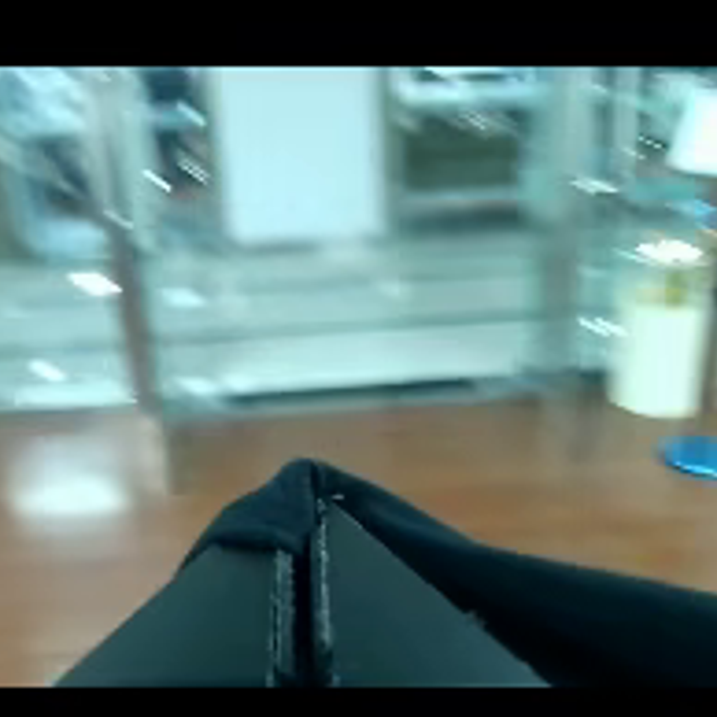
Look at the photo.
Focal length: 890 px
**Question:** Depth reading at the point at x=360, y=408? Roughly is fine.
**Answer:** 1.6 m

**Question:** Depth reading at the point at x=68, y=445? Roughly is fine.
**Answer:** 1.5 m

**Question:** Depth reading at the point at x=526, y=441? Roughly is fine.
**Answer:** 1.4 m

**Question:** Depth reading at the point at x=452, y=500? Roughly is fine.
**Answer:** 1.3 m

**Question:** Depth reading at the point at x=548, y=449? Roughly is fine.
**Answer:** 1.4 m

